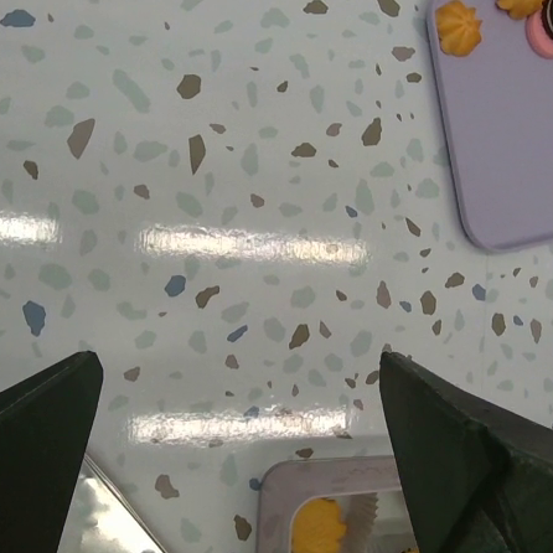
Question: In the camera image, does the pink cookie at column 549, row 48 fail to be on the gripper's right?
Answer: no

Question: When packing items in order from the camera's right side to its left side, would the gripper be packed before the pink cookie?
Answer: no

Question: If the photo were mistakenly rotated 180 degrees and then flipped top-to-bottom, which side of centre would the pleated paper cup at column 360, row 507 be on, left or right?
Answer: left

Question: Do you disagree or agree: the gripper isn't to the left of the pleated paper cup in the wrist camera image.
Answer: disagree

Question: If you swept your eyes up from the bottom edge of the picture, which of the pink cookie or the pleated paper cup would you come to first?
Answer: the pleated paper cup

